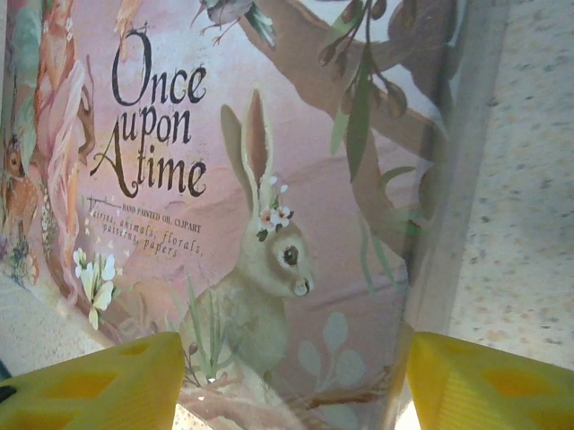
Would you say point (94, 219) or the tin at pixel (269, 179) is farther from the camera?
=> point (94, 219)
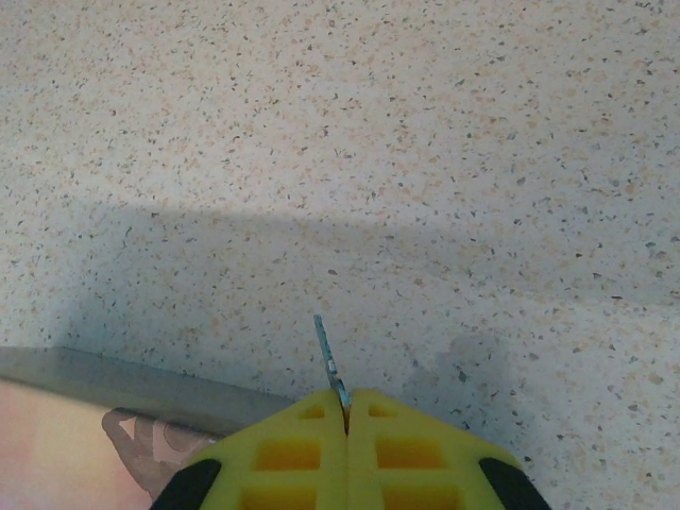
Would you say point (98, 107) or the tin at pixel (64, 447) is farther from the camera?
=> point (98, 107)
